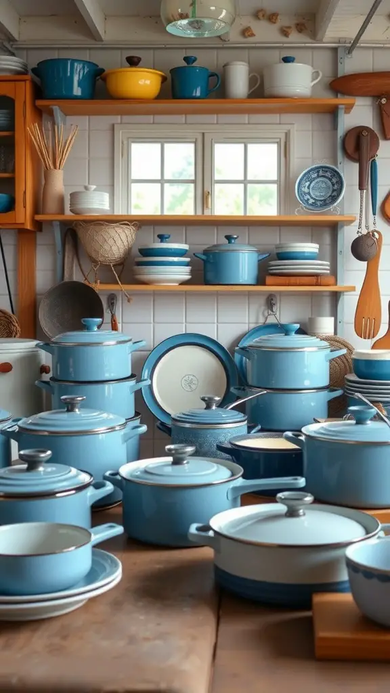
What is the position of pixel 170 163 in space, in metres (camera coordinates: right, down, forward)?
(-0.11, -0.82, 3.39)

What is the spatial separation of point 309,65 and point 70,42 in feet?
3.44

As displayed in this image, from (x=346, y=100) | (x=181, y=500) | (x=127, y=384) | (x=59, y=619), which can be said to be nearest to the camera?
(x=59, y=619)

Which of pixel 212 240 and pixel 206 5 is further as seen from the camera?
pixel 212 240

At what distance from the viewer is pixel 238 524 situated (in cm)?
117

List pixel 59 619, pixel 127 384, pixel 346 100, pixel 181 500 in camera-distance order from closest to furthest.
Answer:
pixel 59 619
pixel 181 500
pixel 127 384
pixel 346 100

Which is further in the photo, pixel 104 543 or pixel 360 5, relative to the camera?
pixel 360 5

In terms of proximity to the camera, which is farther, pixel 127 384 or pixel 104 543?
pixel 127 384

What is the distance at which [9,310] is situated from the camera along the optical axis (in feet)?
11.2

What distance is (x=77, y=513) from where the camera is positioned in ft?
4.10

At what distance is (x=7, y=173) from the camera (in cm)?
322

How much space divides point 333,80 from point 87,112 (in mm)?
1081

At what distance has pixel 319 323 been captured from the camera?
3.24 meters

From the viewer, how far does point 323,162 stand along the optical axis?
11.0ft

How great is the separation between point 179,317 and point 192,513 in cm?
212

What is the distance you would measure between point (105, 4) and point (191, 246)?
107cm

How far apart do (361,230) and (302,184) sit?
34 centimetres

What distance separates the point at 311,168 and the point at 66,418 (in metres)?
2.05

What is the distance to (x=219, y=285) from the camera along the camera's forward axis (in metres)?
3.17

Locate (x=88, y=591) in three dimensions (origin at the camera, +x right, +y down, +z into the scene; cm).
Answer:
(-15, 34, 104)

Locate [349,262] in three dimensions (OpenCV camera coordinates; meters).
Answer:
(0.69, -0.37, 3.36)

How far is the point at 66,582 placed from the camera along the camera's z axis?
104cm

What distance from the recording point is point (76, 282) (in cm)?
328
